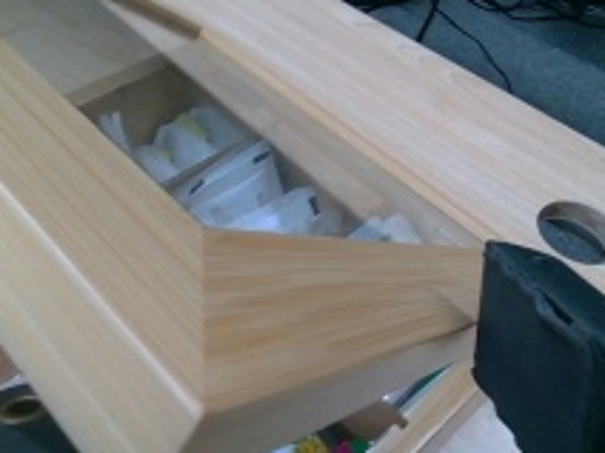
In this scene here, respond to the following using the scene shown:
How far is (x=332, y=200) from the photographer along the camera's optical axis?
29.6cm

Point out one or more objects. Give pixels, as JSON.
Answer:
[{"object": "lid", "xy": [112, 257]}]

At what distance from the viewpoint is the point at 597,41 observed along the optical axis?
175.9cm

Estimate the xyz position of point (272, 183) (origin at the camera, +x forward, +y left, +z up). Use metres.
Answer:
(0.301, 0.015, 0.021)

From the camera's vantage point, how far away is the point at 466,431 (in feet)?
0.94

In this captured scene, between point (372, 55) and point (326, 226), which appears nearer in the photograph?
point (326, 226)

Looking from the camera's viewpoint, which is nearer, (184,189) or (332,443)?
(332,443)

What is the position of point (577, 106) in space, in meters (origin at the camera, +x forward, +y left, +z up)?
(1.556, -0.679, 0.296)

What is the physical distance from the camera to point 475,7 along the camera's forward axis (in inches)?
71.58

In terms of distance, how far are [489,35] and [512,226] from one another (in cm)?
150.0

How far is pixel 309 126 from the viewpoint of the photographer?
0.30m

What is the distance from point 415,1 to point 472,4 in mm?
172

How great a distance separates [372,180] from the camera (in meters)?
0.29

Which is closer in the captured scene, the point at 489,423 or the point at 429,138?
the point at 489,423

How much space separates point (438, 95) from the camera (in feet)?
1.47

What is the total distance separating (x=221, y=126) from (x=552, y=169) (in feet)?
0.73

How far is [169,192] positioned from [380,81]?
23.6 cm

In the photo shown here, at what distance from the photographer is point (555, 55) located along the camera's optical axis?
1.69m
